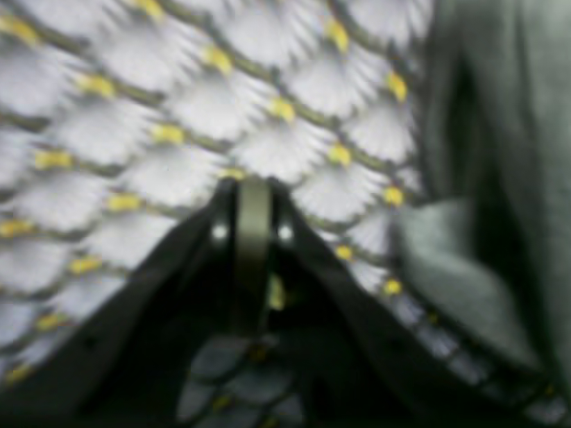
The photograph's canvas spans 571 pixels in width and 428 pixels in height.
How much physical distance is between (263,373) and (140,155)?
0.104m

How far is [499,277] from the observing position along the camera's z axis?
0.149m

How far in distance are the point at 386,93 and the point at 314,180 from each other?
1.44 inches

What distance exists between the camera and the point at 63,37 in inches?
4.18

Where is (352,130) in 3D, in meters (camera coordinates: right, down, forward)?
(0.022, -0.028, 0.132)

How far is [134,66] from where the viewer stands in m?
0.112

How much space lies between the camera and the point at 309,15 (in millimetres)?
118

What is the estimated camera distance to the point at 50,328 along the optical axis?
0.134 metres

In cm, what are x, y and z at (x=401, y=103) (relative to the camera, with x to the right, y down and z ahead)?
(3.8, -3.7, 13.2)

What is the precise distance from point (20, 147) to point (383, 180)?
123mm

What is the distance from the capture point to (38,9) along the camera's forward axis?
0.337 ft

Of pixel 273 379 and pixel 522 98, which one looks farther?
pixel 273 379

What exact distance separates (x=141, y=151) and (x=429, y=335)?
13.9 centimetres

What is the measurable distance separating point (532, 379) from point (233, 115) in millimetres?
187

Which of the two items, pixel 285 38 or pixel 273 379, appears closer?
pixel 285 38

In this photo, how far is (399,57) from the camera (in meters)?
0.127

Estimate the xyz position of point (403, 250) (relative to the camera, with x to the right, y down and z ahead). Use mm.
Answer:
(44, 14, 150)

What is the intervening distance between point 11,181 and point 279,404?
14.1 centimetres

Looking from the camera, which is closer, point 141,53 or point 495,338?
point 141,53

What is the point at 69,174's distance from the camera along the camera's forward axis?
0.118 metres

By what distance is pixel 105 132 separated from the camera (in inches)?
4.59
